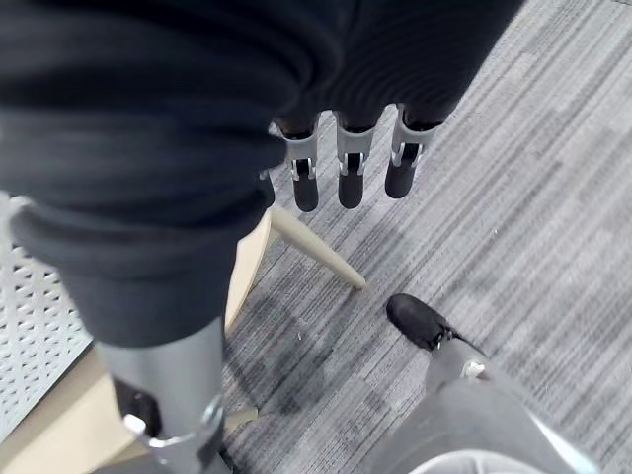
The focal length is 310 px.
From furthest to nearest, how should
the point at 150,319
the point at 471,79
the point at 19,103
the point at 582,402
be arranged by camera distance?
the point at 582,402 > the point at 471,79 > the point at 150,319 > the point at 19,103

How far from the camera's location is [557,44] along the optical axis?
2.116 feet

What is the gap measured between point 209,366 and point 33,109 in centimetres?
5.8

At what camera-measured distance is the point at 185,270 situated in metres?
0.058

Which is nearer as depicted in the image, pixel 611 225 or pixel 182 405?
pixel 182 405

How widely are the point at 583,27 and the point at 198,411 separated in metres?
0.977

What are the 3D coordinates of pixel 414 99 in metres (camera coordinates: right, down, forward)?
(0.032, -0.043, 0.089)

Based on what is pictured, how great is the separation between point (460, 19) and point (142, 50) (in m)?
0.060

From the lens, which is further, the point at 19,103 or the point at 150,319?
the point at 150,319

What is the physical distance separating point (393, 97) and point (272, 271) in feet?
2.084

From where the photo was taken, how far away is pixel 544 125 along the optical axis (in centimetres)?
62.6

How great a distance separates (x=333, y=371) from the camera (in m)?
0.642

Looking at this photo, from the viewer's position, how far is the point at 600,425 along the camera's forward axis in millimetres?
522

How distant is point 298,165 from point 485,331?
57.9 cm

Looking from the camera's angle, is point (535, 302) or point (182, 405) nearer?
point (182, 405)

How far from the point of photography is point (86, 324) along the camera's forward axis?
0.064m

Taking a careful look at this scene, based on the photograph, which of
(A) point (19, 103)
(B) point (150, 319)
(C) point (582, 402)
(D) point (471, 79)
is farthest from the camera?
(C) point (582, 402)

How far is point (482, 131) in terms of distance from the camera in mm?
651

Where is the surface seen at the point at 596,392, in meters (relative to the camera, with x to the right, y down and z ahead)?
(0.510, 0.242, 0.532)

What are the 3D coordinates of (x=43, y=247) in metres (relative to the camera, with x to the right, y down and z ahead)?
(-0.042, -0.001, 0.051)

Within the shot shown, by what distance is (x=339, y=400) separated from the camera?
2.071ft

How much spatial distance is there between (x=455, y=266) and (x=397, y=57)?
62.1cm

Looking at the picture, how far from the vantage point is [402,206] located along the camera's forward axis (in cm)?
66.1
